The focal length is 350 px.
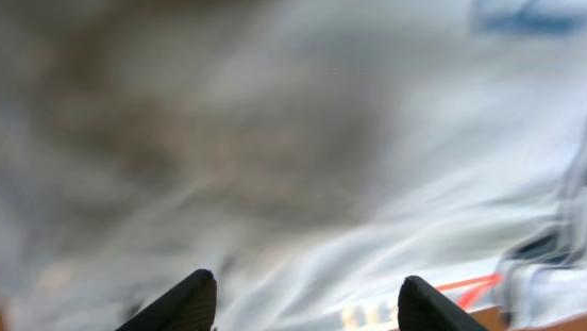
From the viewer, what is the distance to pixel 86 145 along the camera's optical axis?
0.101 m

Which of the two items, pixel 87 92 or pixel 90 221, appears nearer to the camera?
pixel 87 92

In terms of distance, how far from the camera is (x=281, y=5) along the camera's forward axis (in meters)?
0.080

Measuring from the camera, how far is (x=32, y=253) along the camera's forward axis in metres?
0.129

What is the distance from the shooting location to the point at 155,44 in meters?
0.084

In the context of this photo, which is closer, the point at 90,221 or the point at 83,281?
the point at 90,221

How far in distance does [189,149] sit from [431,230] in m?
0.104

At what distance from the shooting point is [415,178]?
0.120 metres

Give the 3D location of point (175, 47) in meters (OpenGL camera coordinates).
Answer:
(-0.028, 0.029, -0.085)

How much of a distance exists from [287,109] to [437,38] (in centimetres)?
4.4

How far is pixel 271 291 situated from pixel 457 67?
0.403 ft

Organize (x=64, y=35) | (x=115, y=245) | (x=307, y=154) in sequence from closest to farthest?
(x=64, y=35) < (x=307, y=154) < (x=115, y=245)

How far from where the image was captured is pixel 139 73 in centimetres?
8.9

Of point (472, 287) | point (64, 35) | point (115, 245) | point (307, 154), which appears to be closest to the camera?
point (64, 35)

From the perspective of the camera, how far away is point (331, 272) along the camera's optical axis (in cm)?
15.7

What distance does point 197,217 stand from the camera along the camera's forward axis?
12.2 cm

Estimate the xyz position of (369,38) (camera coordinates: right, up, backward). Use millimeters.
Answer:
(19, 32, -86)

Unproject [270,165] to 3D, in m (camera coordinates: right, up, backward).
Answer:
(-0.007, 0.000, -0.109)

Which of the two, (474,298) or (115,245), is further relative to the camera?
(474,298)

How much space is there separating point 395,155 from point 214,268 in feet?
0.284

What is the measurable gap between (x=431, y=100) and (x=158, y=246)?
10.8cm

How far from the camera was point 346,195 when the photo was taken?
0.397 ft

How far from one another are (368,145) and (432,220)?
0.055 m
